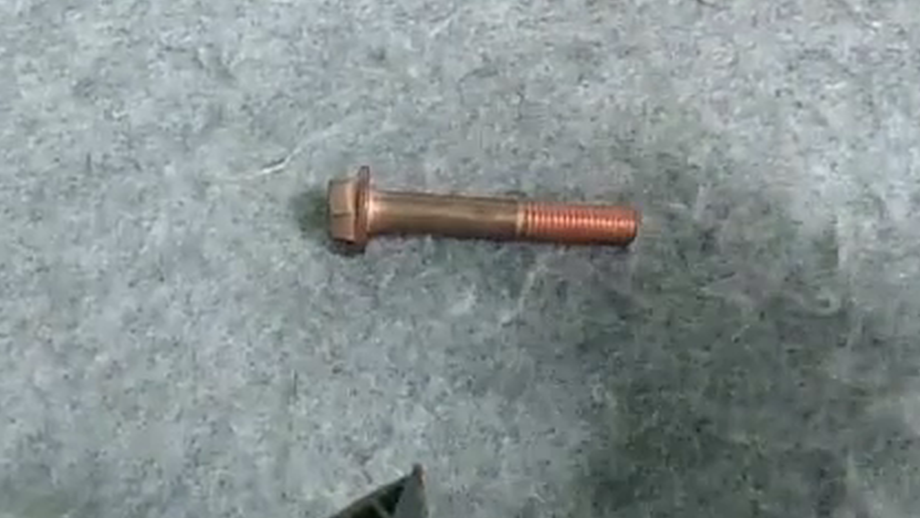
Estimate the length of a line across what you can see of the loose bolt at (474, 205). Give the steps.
Actual size ≈ 6.9 cm
Edge pixels: (328, 207), (613, 204)
Size in the image = √((613 - 328)² + (207 - 204)²) = 285 px
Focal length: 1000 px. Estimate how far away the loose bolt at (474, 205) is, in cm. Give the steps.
Depth = focal length · actual size / size in the image = 1000 · 6.9 / 285 = 24.2 cm
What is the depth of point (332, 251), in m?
0.24
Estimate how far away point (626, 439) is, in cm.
22.6
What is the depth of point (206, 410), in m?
0.23
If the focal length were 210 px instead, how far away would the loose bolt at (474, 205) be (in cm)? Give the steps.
Depth = focal length · actual size / size in the image = 210 · 6.9 / 285 = 5.1 cm
